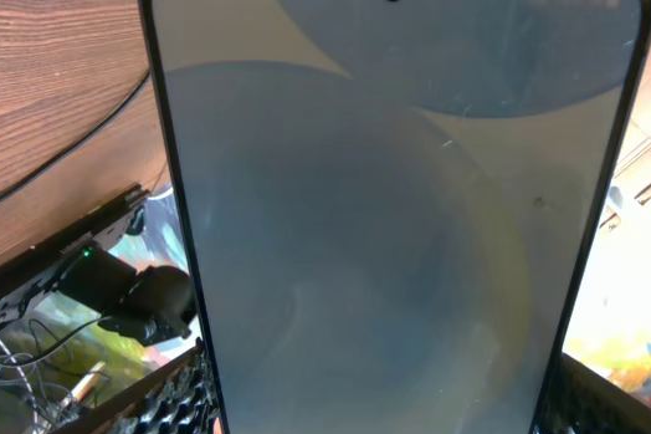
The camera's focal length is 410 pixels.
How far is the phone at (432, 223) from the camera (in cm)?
7.7
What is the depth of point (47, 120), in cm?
31.7
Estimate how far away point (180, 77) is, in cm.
6.6
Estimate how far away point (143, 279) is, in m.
0.46
